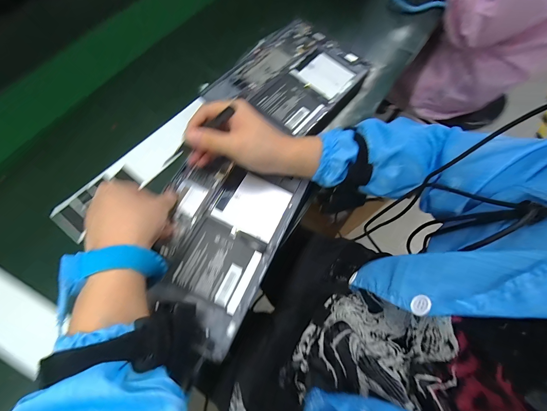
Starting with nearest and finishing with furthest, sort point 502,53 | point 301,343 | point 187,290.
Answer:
point 187,290, point 301,343, point 502,53

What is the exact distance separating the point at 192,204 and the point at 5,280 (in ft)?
0.776

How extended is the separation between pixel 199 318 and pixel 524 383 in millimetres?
269

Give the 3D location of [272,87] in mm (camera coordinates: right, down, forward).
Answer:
(-1, -191, 432)

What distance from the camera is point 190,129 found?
307 millimetres

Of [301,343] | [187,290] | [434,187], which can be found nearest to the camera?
[187,290]

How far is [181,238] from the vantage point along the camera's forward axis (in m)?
0.333

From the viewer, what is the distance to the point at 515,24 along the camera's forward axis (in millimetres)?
550

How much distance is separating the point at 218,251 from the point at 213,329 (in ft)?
0.286

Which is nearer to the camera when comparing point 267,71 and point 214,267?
point 214,267

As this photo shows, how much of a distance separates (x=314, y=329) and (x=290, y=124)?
318 millimetres

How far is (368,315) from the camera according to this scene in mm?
344

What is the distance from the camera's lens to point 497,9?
52.6 cm

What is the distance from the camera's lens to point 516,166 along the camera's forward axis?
268mm

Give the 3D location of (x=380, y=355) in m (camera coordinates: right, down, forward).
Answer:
(0.113, 0.158, 0.279)

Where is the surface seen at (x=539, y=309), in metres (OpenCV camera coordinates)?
(0.173, 0.068, 0.173)

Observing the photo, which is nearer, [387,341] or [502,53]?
[387,341]

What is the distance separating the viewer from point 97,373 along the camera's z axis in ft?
0.517

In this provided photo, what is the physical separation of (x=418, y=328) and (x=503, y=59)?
0.738m

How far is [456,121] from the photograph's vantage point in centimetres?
86.3

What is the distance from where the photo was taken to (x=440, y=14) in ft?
1.999

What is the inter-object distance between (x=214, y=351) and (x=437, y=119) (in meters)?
0.949
